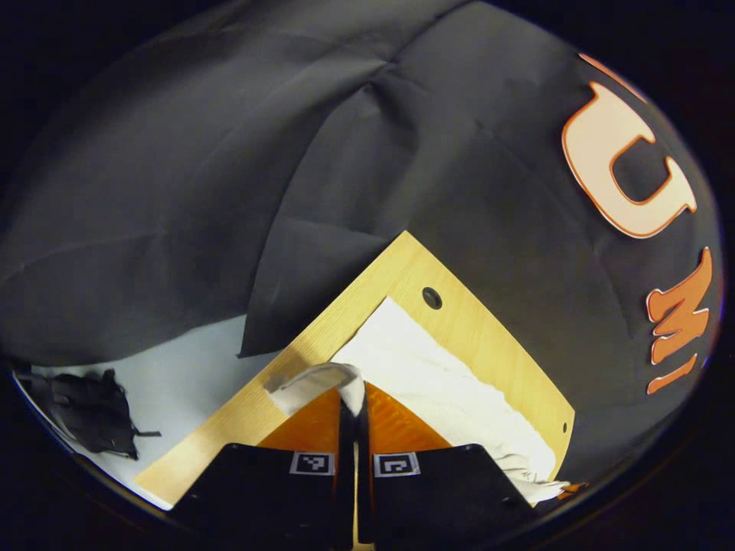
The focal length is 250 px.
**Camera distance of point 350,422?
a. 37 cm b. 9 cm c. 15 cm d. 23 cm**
b

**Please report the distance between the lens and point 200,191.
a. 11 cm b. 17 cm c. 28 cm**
c

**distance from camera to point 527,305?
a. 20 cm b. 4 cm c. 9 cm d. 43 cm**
d

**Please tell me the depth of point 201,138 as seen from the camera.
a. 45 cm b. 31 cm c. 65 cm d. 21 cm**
d

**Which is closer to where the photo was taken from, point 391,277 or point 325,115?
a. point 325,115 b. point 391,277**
a

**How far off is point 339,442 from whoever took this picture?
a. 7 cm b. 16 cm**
a

